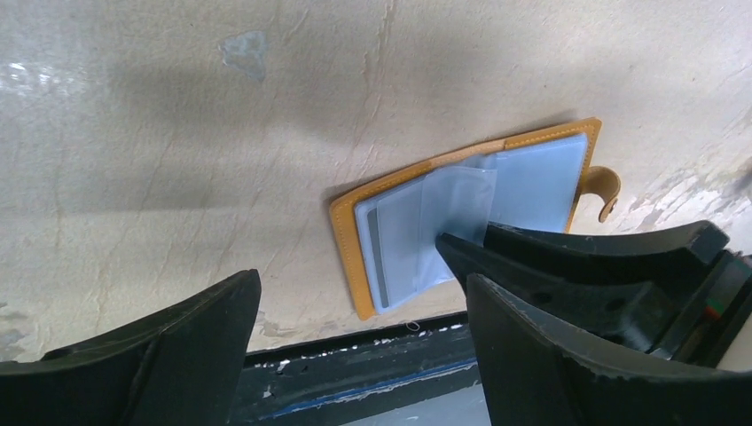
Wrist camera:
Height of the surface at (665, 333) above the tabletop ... 119 millimeters
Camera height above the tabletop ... 147 millimeters
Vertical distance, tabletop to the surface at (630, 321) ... 112 millimeters
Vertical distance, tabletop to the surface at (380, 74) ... 0 millimeters
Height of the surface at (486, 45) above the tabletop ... 0 millimeters
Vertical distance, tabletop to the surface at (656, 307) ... 112 millimeters
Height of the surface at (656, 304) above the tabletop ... 111 millimeters
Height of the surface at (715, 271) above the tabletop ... 111 millimeters
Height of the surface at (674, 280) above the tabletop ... 104 millimeters
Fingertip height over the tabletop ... 54 millimeters
